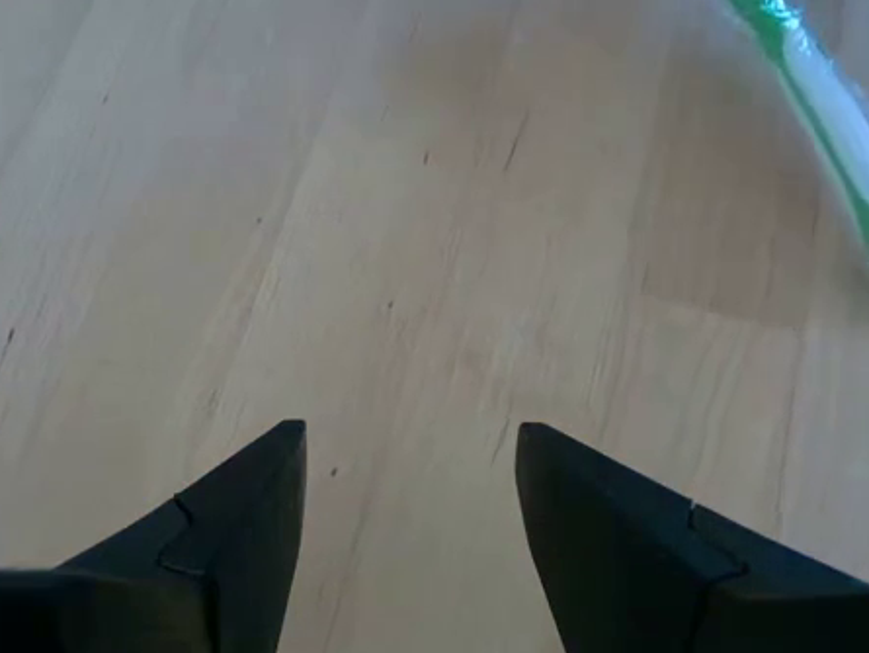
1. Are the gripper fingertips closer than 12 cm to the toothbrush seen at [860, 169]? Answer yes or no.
no
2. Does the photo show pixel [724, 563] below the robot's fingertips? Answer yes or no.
yes
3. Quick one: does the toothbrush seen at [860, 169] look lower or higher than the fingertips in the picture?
higher
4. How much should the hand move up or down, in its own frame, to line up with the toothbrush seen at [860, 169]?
up: 4.1 cm
